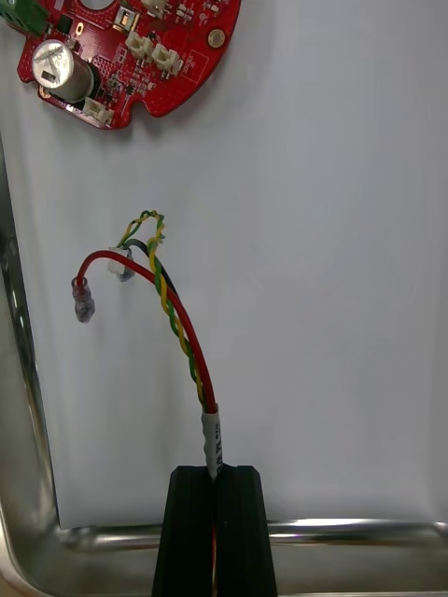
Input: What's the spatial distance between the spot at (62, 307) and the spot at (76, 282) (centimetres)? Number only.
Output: 1.6
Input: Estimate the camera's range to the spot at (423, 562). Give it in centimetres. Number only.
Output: 17.8
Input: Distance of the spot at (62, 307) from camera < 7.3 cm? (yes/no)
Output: no
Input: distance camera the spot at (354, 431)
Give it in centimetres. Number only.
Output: 17.9
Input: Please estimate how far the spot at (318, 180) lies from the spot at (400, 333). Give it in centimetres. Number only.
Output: 7.8
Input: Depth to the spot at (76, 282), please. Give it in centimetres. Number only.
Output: 16.3
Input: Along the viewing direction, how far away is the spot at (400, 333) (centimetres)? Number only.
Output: 16.7
